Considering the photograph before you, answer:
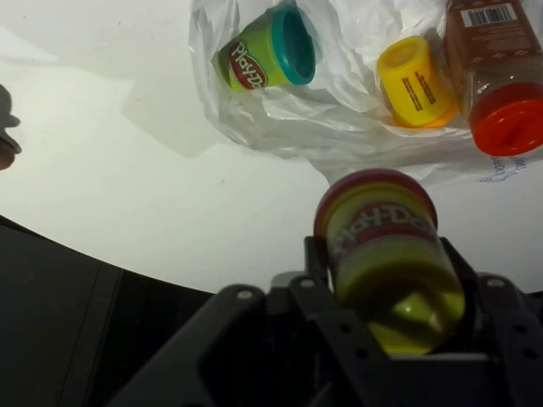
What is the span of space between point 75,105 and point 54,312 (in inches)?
82.90

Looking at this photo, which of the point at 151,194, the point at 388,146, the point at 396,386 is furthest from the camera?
the point at 151,194

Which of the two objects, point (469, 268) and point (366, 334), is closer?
point (366, 334)

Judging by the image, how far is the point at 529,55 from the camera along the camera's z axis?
223 mm

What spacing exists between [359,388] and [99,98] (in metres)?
0.368

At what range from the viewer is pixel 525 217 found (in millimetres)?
508

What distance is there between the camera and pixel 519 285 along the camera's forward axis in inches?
27.61

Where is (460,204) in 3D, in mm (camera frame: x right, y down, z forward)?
(230, 2, 490)

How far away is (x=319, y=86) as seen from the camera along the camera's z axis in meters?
0.320

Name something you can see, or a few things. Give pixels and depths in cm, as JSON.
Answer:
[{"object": "red lid", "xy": [379, 176], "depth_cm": 16.6}]

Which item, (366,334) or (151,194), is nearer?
(366,334)

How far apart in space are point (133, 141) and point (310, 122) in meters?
0.190

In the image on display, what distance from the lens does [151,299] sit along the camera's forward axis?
263.6 cm

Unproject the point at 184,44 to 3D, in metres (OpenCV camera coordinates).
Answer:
(-0.066, -0.121, 0.323)

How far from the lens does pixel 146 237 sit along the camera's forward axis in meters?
0.598

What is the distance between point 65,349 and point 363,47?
2.322 m

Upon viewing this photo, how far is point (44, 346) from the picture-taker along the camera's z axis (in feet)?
6.861

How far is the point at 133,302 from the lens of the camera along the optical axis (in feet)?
8.335
